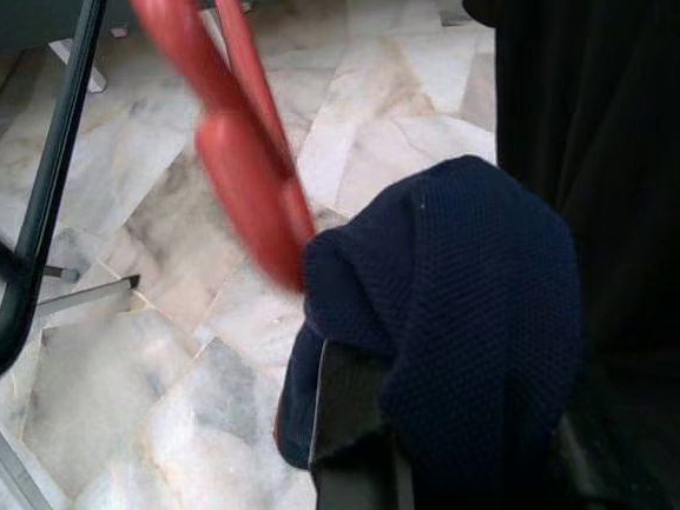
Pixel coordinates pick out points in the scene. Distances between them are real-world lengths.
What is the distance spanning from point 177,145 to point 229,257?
0.362m

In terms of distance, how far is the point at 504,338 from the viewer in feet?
0.181

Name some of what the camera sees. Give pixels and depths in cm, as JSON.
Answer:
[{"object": "dark navy knitted garment", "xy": [473, 317], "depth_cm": 5.5}]

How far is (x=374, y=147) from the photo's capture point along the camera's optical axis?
3.210 ft

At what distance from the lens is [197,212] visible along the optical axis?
3.327 feet

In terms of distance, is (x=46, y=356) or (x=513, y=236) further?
(x=46, y=356)

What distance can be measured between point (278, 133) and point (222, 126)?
1.5 centimetres

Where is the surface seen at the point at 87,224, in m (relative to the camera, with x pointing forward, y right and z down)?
(1.077, -0.560, -0.068)

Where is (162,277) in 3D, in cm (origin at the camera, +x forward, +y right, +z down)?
(95.8, -35.1, 4.5)

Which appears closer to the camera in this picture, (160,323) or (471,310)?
(471,310)

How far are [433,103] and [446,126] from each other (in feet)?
0.248

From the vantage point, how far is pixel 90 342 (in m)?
0.929

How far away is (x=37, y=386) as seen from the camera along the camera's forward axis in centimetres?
91.3

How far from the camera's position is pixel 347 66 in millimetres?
1121

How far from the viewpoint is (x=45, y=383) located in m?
0.913

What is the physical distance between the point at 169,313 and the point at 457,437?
92.7 cm

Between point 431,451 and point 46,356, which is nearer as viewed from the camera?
point 431,451

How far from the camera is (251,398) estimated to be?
79.5 centimetres
